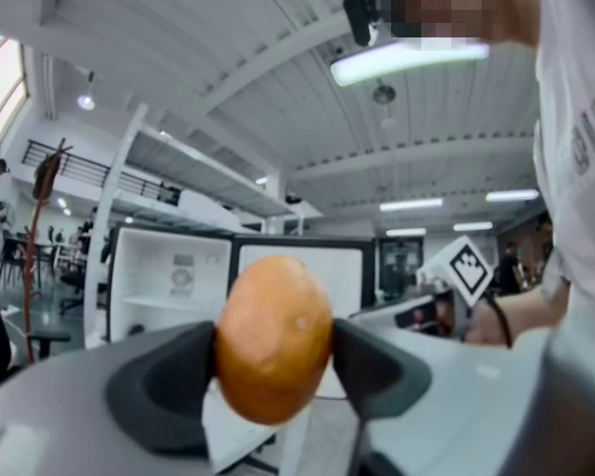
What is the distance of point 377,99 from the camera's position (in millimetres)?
1197

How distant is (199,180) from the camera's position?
1388 mm

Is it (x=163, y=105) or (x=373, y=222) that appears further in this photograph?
(x=373, y=222)

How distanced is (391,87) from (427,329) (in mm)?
1659

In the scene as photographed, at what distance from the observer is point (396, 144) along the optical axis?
223.4 centimetres

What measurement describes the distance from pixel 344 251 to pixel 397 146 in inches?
101.52

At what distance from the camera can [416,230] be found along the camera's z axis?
4620mm

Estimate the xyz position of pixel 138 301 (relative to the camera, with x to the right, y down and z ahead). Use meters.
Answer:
(-0.519, 0.219, 0.452)

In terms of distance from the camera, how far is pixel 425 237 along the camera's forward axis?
15.881 ft

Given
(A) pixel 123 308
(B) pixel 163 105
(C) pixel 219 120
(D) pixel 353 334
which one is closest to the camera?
(D) pixel 353 334

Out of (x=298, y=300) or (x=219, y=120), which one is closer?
(x=298, y=300)

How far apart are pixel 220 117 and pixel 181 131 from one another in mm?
2762

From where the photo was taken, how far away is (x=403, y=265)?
5.02 m

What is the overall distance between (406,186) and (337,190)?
4.660 feet

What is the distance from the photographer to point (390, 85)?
4.450ft

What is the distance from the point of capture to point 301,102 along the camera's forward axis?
1.67 m

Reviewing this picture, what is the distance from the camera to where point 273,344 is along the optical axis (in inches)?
2.74

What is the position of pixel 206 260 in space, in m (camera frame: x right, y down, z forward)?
(-0.376, 0.097, 0.701)

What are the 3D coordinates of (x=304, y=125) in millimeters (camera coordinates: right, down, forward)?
(118, -1382, 2023)

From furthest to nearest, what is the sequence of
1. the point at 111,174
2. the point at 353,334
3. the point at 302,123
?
the point at 302,123 → the point at 111,174 → the point at 353,334

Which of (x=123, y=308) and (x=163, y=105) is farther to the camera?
(x=163, y=105)

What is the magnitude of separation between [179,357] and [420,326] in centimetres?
24.0

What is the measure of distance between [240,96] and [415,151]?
2308 millimetres
